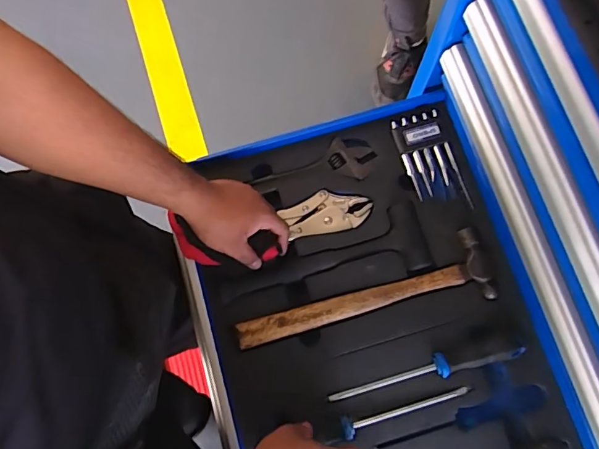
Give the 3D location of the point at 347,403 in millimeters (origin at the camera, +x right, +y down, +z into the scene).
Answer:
(58, 215, 560)

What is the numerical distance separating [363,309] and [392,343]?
5.4cm

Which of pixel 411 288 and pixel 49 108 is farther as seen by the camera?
pixel 411 288

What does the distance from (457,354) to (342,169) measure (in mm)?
279

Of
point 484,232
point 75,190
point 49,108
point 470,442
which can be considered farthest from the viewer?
point 484,232

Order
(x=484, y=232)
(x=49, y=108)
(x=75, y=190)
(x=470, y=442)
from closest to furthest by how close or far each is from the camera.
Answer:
(x=49, y=108) → (x=75, y=190) → (x=470, y=442) → (x=484, y=232)

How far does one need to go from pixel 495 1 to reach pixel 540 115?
123 millimetres

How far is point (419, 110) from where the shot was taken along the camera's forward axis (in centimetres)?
65.5

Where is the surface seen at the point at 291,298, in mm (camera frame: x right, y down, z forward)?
(-10, 94, 598)

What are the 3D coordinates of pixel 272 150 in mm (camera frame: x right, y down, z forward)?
(-37, -101, 638)

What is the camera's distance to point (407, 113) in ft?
2.139

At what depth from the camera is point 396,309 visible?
591mm

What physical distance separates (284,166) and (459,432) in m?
0.399

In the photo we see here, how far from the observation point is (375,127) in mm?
651

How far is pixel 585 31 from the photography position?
0.327 m

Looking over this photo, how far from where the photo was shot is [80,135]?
382 mm

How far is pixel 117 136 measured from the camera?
0.410 m

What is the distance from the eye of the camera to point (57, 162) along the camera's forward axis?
389 millimetres

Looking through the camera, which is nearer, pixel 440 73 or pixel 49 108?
pixel 49 108

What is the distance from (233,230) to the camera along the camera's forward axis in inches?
20.97

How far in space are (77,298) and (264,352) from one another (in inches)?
11.10

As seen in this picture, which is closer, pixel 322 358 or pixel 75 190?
pixel 75 190

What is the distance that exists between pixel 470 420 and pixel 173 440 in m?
0.358
